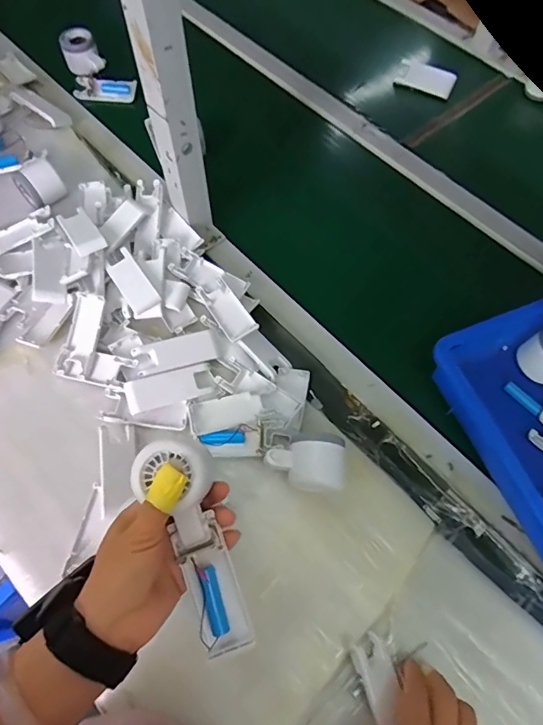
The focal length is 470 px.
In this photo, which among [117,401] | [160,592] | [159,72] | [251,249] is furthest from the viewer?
[251,249]

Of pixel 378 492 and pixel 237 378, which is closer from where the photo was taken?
pixel 378 492

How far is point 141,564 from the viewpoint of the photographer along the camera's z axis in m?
0.317

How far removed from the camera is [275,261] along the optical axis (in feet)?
2.775

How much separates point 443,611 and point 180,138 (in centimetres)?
58.6

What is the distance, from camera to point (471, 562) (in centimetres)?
48.3

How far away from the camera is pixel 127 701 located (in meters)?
0.424

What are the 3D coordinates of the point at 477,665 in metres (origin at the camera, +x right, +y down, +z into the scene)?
(0.200, 0.293, 0.452)

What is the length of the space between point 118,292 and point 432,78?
695 mm

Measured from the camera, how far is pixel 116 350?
0.576 metres

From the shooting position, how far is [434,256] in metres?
0.825

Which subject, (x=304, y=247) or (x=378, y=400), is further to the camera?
(x=304, y=247)

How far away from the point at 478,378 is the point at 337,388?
17.1 cm

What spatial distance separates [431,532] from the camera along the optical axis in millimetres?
498

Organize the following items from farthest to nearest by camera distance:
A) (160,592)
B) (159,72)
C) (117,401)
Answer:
(117,401) > (159,72) > (160,592)

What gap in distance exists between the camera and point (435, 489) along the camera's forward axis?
0.527 metres

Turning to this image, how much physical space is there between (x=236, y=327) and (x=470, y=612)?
0.400 metres

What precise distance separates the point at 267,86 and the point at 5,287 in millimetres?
469

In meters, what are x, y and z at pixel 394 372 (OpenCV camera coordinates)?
(0.232, 0.019, 0.880)

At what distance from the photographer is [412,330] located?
86.3 centimetres

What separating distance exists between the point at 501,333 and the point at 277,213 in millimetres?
428

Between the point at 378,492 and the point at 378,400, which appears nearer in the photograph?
the point at 378,492

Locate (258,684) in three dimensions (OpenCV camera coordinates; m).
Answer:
(-0.012, 0.297, 0.430)
